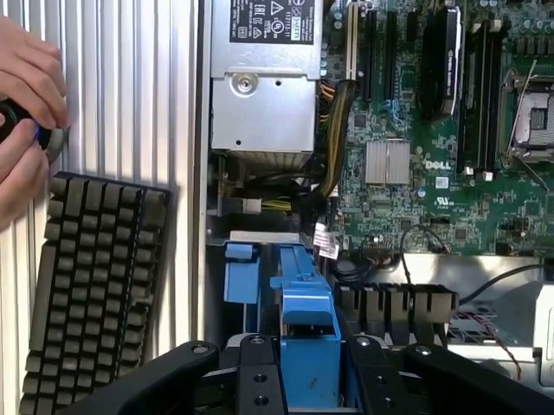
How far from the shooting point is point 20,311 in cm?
39.1

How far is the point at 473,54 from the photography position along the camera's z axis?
0.333m

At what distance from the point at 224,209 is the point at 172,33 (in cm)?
25.2

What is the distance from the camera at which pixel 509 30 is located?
345mm

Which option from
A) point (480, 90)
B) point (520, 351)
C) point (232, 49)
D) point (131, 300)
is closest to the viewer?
point (232, 49)

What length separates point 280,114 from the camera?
0.207m

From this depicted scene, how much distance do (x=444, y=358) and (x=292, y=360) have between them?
0.048 meters

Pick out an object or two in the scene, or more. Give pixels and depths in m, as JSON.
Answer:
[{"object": "black keyboard", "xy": [96, 285], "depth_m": 0.354}, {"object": "blue carrier", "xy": [307, 333], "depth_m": 0.120}]

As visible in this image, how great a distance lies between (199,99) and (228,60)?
30 millimetres

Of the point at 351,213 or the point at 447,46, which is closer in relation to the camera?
the point at 447,46

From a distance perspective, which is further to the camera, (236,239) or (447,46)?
(447,46)

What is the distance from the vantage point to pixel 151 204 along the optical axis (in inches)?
13.83

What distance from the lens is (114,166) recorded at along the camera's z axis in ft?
1.255

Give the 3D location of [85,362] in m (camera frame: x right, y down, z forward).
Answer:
(-0.202, 0.160, 0.356)

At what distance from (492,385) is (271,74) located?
18.4 cm

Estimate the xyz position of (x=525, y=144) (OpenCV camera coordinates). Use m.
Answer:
(0.257, -0.069, 0.348)

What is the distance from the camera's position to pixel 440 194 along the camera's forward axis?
355 millimetres

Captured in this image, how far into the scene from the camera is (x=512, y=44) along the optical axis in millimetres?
346
